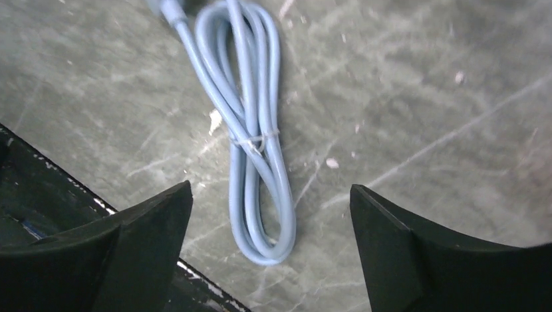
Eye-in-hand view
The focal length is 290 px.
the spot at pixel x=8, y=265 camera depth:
5 cm
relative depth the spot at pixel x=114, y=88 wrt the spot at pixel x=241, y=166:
3 cm
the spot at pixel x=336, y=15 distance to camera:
18 cm
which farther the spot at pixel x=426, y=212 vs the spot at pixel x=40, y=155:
the spot at pixel x=40, y=155
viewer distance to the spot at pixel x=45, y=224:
25 cm
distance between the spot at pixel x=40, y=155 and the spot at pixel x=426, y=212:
31 cm
